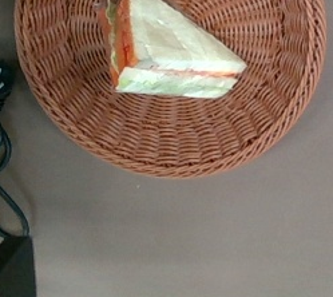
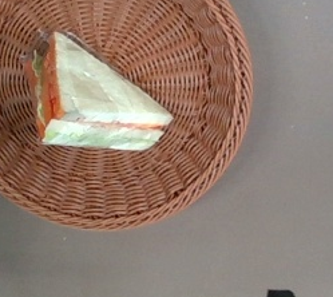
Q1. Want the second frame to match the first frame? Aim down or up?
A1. down

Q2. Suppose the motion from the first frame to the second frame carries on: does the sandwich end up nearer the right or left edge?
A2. left

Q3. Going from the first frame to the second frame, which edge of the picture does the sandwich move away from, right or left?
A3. right

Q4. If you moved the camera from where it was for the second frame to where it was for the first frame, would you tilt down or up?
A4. down

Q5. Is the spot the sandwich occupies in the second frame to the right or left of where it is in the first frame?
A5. left

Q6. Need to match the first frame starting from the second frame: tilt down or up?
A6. down

